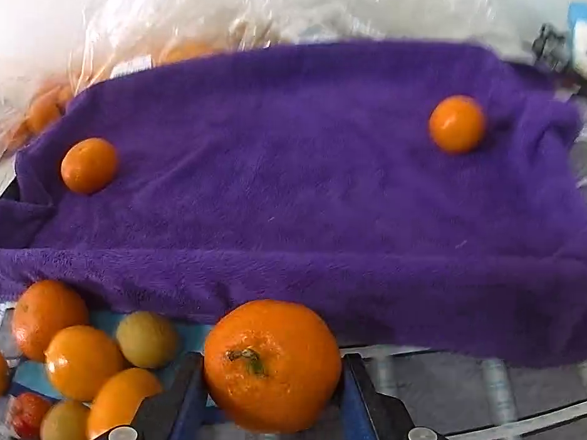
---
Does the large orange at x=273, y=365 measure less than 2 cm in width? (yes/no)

no

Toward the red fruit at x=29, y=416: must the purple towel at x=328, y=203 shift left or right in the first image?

left

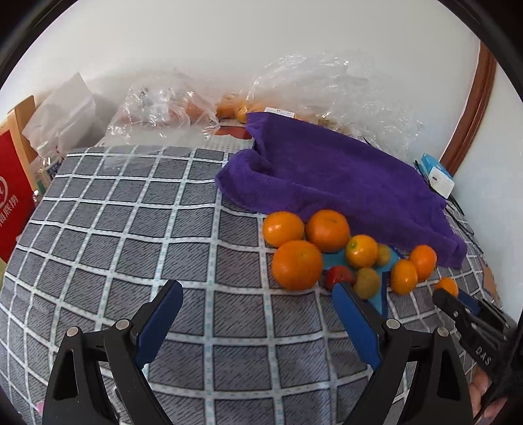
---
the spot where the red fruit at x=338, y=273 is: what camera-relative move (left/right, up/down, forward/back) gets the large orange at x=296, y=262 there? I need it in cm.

3.7 cm right, then 1.3 cm down, then 0.9 cm forward

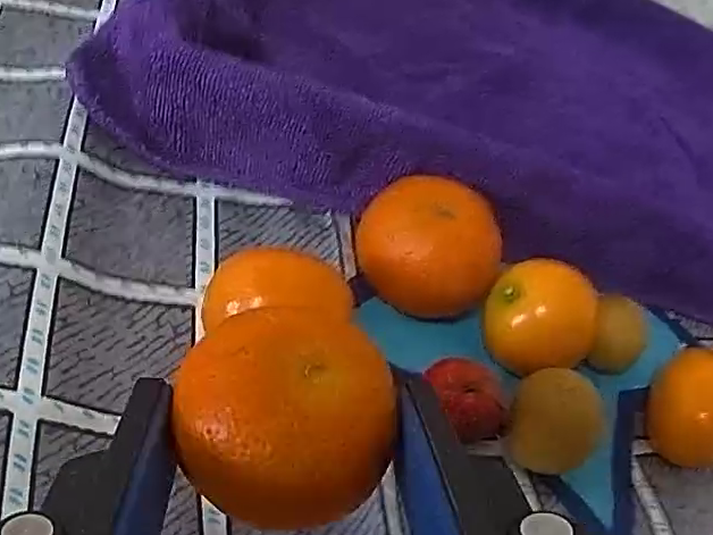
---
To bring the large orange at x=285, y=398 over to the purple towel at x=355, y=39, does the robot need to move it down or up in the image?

up

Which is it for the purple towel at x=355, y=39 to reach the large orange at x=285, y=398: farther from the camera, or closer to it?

closer

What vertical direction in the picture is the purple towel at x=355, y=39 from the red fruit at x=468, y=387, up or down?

up

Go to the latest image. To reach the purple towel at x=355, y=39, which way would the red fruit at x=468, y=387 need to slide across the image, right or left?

left

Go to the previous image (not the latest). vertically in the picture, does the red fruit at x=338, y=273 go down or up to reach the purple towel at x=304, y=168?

up

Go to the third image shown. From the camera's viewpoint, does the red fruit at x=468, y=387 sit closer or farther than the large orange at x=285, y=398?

farther

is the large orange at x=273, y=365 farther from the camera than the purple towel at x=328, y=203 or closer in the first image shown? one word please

closer

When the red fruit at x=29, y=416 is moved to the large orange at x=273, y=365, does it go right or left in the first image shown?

right

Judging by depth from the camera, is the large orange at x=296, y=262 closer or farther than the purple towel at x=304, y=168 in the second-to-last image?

closer

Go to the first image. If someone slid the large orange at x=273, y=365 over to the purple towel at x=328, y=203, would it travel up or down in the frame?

up

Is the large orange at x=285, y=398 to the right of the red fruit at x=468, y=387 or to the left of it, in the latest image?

left

